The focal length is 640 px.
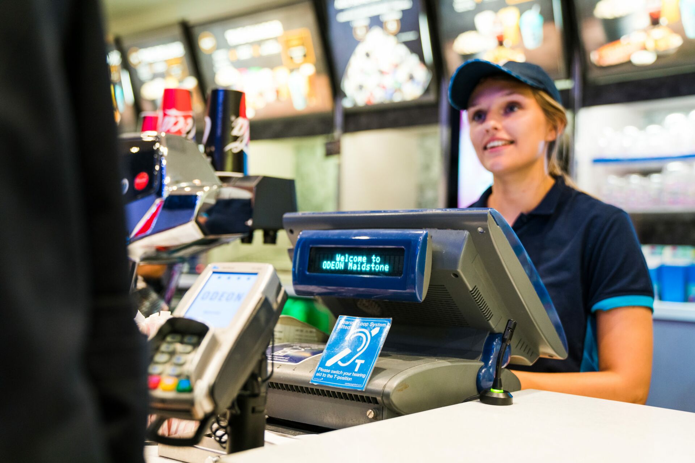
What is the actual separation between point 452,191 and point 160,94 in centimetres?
251

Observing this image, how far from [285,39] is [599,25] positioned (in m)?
1.88

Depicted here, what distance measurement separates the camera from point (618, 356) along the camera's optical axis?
1.35m

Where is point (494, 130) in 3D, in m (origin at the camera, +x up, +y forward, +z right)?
(0.26, 1.67, 0.38)

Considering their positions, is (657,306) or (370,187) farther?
(370,187)

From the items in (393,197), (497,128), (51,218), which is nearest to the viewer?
(51,218)

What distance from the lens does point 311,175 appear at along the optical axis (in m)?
4.14

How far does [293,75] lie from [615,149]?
6.47 feet

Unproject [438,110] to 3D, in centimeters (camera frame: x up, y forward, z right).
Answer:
(68, 359, 51)

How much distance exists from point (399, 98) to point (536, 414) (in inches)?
117

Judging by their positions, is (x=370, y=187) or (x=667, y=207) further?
(x=370, y=187)

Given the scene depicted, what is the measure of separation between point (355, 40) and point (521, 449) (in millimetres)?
3386

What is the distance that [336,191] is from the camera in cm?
400

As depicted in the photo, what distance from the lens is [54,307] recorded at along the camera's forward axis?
0.92 feet

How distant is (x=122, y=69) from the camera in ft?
16.3

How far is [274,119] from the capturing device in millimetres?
4246

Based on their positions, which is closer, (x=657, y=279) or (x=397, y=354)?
(x=397, y=354)

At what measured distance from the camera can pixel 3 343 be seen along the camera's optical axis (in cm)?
26

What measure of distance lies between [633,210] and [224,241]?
269 centimetres

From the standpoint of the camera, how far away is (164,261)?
1.09 m

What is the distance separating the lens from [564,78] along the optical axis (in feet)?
10.4

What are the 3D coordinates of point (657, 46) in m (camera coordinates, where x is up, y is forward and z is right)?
(0.85, 2.92, 1.41)

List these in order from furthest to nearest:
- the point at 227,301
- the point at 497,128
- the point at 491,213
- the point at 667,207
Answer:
the point at 667,207
the point at 497,128
the point at 491,213
the point at 227,301
